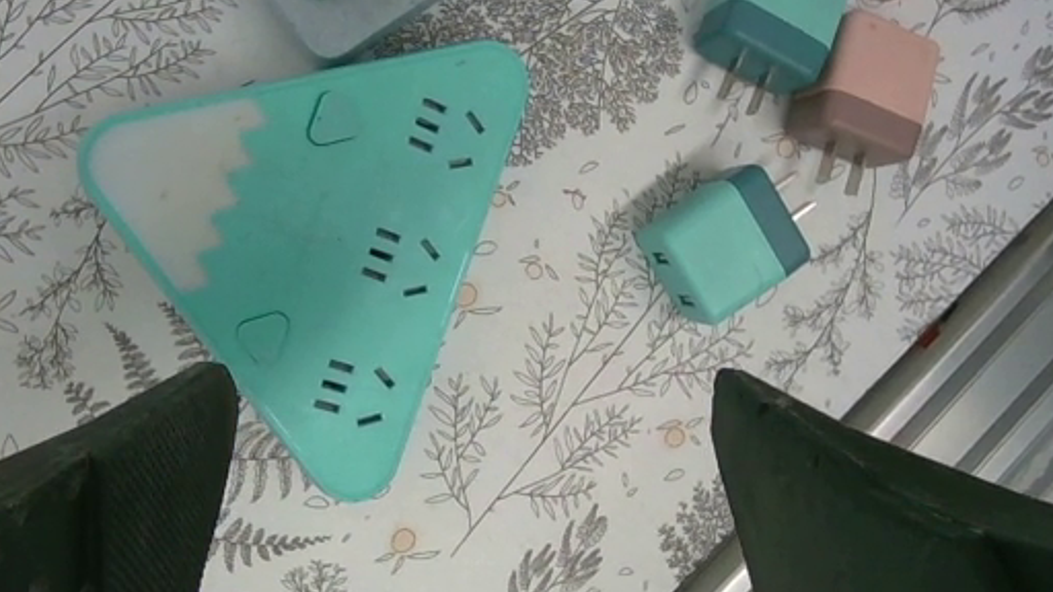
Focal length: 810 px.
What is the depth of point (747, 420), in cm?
12.8
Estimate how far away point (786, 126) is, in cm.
30.4
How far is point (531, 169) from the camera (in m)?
0.288
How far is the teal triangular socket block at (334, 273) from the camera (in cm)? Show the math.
Actual size ≈ 12.6 cm
Endpoints: (294, 79), (380, 492)
Size in pixels = √((380 − 294)² + (492 − 79)²) = 422 px
Depth = focal length × actual size / size in pixels = 810 × 12.6 / 422 = 24.2 cm
